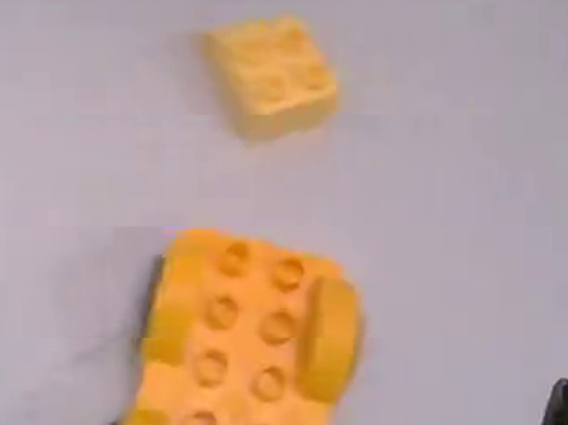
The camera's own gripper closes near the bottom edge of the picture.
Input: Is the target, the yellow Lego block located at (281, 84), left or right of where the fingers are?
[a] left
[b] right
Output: [b] right
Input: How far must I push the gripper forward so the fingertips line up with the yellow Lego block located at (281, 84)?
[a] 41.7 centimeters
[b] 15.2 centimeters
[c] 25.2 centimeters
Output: [b] 15.2 centimeters
